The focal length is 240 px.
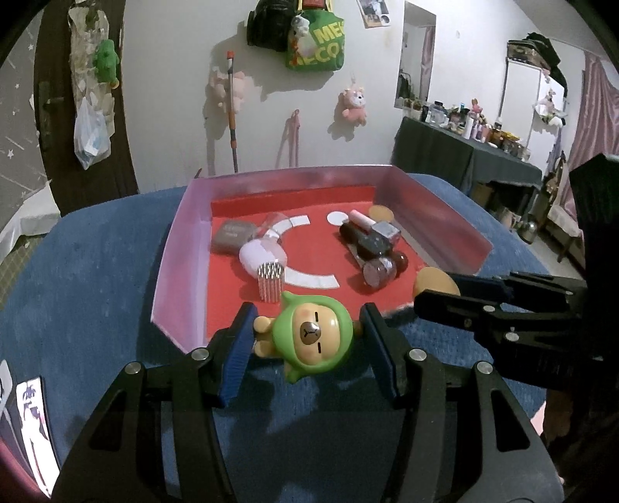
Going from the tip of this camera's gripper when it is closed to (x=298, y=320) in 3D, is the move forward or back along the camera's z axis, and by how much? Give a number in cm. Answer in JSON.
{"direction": "back", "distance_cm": 2.9}

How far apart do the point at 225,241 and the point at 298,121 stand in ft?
4.107

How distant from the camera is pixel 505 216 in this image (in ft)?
5.299

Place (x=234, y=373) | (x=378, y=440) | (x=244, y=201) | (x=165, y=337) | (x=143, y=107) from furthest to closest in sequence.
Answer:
(x=143, y=107) > (x=244, y=201) > (x=165, y=337) > (x=378, y=440) > (x=234, y=373)

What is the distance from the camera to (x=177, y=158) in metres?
1.251

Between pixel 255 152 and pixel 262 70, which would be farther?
pixel 255 152

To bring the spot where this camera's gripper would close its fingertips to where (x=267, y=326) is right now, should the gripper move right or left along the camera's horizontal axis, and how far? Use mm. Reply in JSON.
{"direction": "left", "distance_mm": 18}

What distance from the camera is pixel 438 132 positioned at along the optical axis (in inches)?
45.24

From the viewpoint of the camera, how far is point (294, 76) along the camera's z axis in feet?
3.692

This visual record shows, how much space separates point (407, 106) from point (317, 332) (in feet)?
5.897

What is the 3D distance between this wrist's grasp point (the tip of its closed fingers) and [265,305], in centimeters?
9.9

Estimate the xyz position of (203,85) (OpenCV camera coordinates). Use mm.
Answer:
(-583, -910, 1023)

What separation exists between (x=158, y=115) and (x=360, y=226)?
1.401 metres

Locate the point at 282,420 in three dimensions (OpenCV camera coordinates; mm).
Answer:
(-18, 126, 139)

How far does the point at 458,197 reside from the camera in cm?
46.5

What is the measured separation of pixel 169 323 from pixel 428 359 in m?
0.158

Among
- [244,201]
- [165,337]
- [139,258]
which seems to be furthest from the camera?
[244,201]

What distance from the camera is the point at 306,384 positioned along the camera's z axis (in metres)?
0.164

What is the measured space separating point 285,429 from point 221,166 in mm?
1490

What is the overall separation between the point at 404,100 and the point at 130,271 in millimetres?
1802

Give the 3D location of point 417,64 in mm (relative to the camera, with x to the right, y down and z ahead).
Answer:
(781, -1293, 1179)

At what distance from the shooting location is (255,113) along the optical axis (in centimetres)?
122.2

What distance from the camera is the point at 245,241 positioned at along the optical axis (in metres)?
0.267

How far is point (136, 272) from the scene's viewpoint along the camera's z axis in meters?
0.238

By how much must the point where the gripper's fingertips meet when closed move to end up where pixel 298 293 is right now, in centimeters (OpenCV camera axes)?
(-0.8, 1.1, 10.3)

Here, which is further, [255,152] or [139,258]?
[255,152]

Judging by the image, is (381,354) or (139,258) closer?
(381,354)
